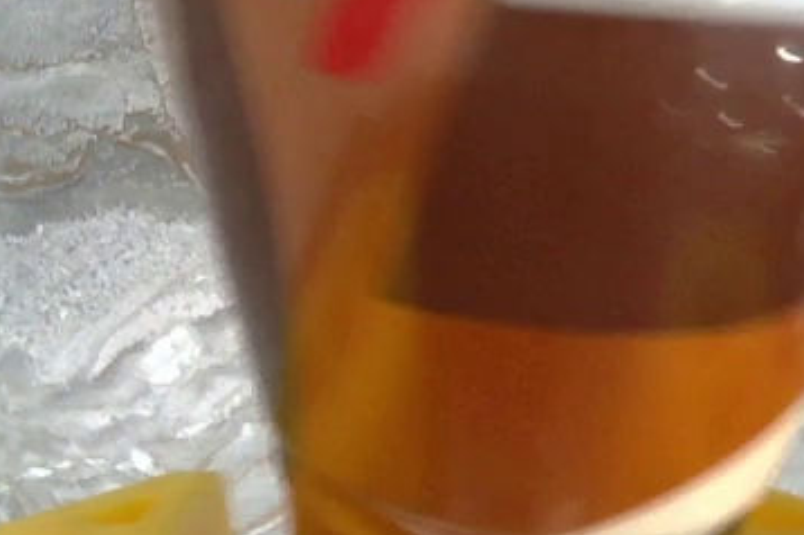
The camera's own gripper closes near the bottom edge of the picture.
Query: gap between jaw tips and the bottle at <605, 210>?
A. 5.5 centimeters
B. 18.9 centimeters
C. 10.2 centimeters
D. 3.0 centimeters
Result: A.
